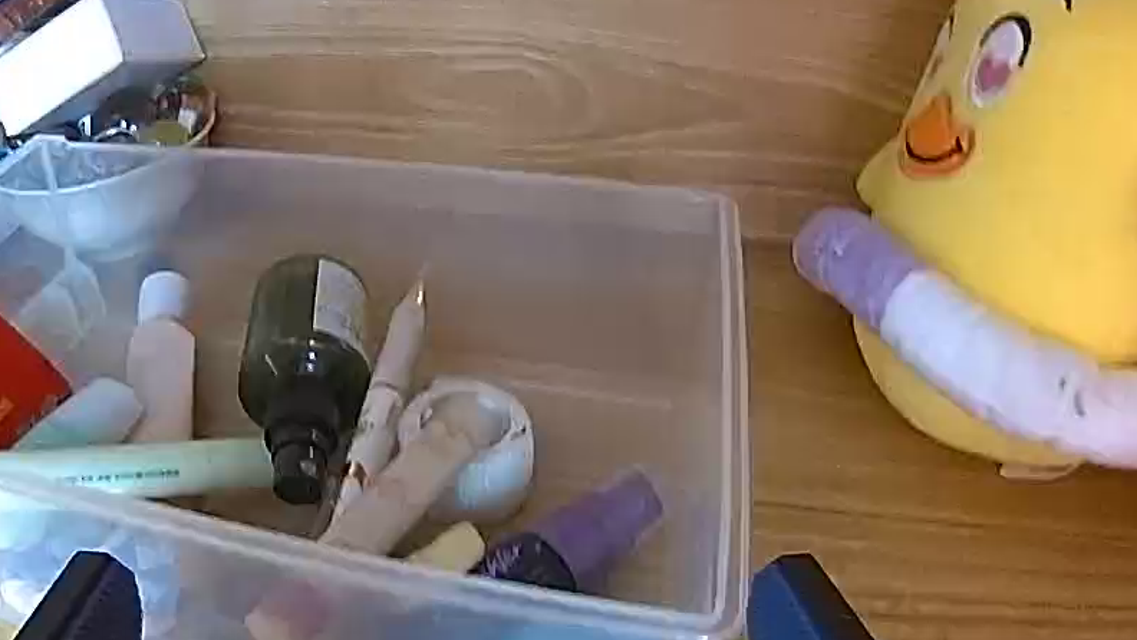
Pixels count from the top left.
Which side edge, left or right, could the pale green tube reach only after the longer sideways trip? Right.
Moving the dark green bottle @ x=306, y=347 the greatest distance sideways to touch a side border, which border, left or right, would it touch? Right.
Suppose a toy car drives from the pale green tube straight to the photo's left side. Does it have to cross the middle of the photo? No.
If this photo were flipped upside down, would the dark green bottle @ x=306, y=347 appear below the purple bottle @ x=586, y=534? Yes.
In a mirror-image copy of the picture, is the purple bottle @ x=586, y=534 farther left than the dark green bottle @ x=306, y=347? Yes.
